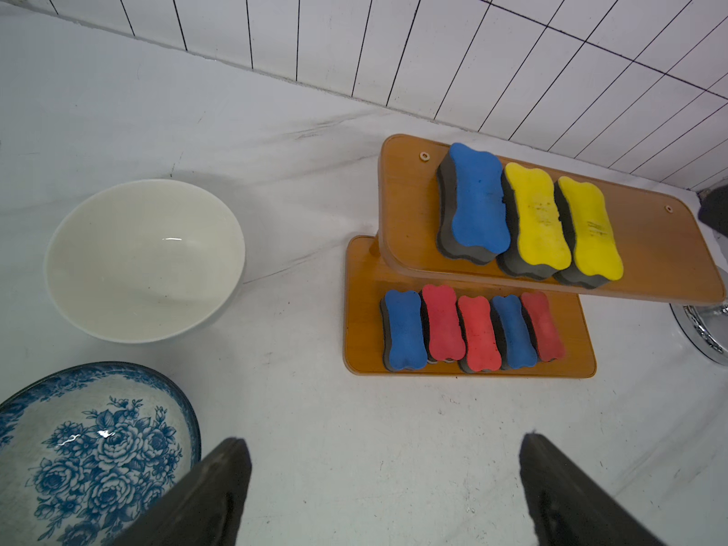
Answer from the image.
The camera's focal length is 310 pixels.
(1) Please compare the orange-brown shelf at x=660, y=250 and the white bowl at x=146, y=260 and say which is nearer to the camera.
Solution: the orange-brown shelf
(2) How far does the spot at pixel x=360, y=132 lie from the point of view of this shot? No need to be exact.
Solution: 40 cm
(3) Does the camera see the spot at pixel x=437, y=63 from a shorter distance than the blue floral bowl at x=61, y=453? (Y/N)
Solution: N
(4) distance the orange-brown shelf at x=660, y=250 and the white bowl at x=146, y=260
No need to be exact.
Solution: 42 cm
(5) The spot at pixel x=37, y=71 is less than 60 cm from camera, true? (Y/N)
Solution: Y
